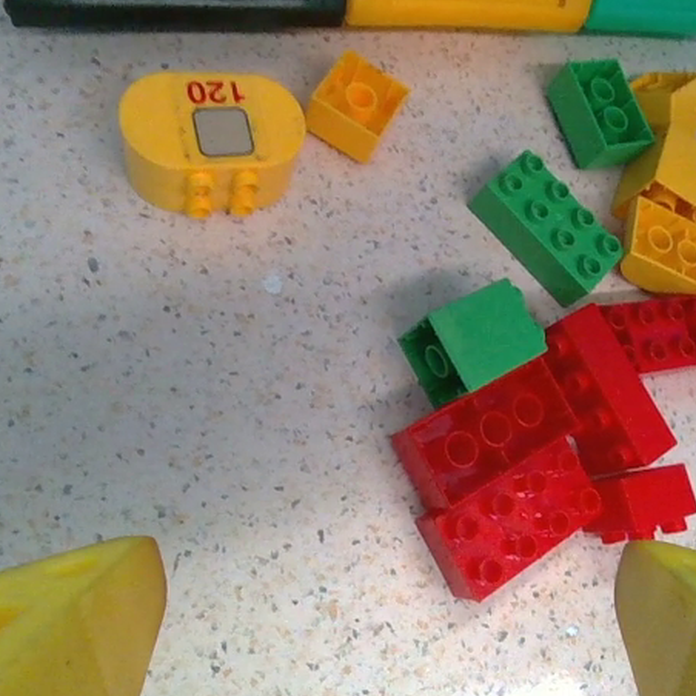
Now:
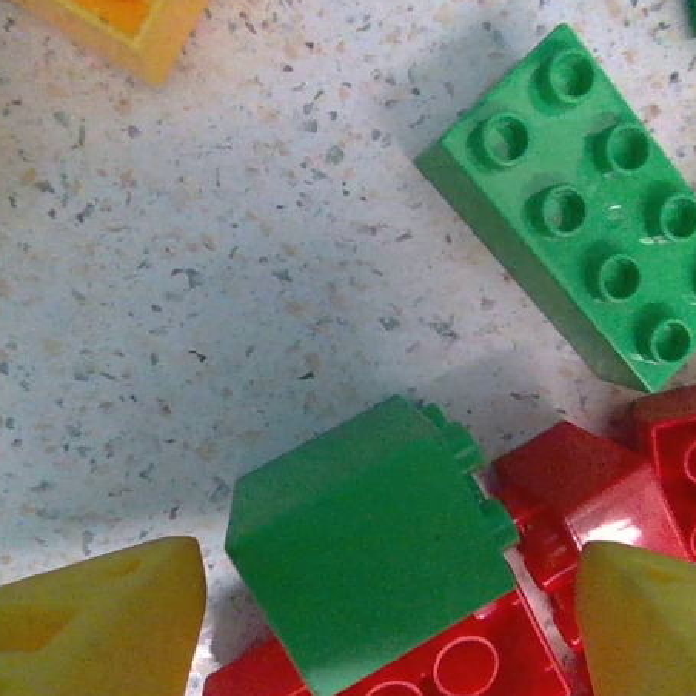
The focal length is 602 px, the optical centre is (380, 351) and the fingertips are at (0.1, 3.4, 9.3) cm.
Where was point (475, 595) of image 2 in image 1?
[532, 348]
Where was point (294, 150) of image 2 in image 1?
[417, 197]
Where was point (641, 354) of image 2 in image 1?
[581, 273]
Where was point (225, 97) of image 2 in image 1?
[387, 175]
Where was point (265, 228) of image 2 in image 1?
[406, 227]
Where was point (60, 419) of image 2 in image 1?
[316, 302]
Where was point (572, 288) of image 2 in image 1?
[547, 245]
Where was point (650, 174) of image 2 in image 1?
[571, 202]
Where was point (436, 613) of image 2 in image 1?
[517, 354]
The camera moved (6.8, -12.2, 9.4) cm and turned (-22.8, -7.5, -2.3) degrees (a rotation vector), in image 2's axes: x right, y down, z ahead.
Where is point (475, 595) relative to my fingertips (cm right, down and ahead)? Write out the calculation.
Same point in image 1: (532, 348)
Lens distortion: small
Corrected for the turn = (532, 348) rotated by (22.8, 7.5, 2.3) degrees = (643, 97)
Parallax in y = 97 - 595 = -498 px
Pixels from centre = 97 - 351 = -254 px
Depth = (focal length * move down - pixels from centre * move ahead) / parallax = (602 * (-12.2) - (-254) * 9.4) / (-498) = (-7344.4 - (-2387.6)) / (-498) = -4956.8 / (-498) = 10.0 cm
Right of the camera = (x - centre x) * depth / focal length = (475 - 380) * 10.0 / 602 = 1.6 cm
Down from the camera = (y - centre y) * depth / focal length = (595 - 351) * 10.0 / 602 = 4.1 cm
Offset = (right, down, depth) - fingertips = (1.6, 4.1, 10.0) - (0.1, 3.4, 9.3) = (1.5, 0.7, 0.7) cm
If I closed now, would that point be between the fingertips? yes
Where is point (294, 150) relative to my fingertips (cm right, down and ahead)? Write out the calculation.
Same point in image 1: (417, 197)
Lens distortion: small
Corrected for the turn = (417, 197) rotated by (22.8, 7.5, 2.3) degrees = (529, -108)
Parallax in y = -108 - 150 = -258 px
Pixels from centre = -108 - 351 = -459 px
Depth = (focal length * move down - pixels from centre * move ahead) / parallax = (602 * (-12.2) - (-459) * 9.4) / (-258) = (-7344.4 - (-4314.6)) / (-258) = -3029.8 / (-258) = 11.7 cm
Right of the camera = (x - centre x) * depth / focal length = (294 - 380) * 11.7 / 602 = -1.7 cm
Down from the camera = (y - centre y) * depth / focal length = (150 - 351) * 11.7 / 602 = -3.9 cm
Offset = (right, down, depth) - fingertips = (-1.7, -3.9, 11.7) - (0.1, 3.4, 9.3) = (-1.8, -7.3, 2.4) cm
If I closed now, would that point be between the fingertips? no
